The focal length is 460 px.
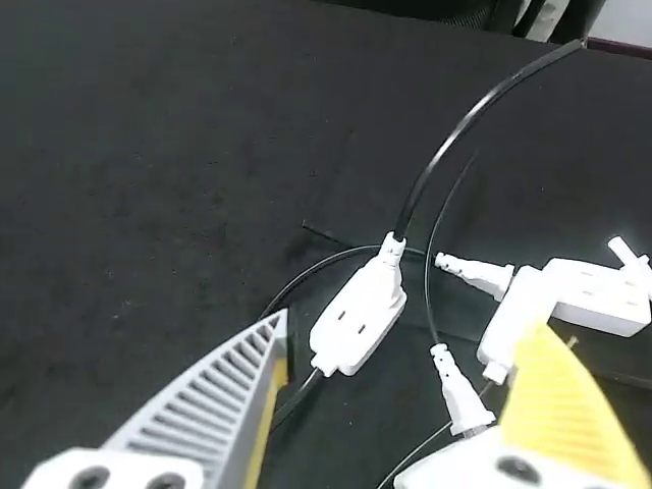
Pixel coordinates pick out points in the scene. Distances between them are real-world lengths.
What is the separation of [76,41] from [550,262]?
0.38m

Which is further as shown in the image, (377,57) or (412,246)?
(377,57)

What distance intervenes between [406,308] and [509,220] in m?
0.09

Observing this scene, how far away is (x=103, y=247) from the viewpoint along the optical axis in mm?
272

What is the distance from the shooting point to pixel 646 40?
1.15m

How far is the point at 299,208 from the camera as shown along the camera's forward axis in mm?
288

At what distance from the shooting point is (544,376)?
0.10m

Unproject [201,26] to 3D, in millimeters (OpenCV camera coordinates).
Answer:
(-94, -175, 384)

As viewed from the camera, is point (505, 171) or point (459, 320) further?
point (505, 171)

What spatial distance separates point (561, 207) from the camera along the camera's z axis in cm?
29.2

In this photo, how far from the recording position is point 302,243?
0.27 metres

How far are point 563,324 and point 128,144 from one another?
0.948 ft

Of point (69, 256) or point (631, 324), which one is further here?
point (69, 256)

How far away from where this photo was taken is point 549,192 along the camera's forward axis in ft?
0.98

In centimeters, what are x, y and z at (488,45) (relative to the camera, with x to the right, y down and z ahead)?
(14.1, -15.7, 37.7)

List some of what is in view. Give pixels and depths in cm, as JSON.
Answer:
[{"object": "loose plug", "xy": [464, 395], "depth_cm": 20.6}]

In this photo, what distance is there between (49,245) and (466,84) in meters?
0.30

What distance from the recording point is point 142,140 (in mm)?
318
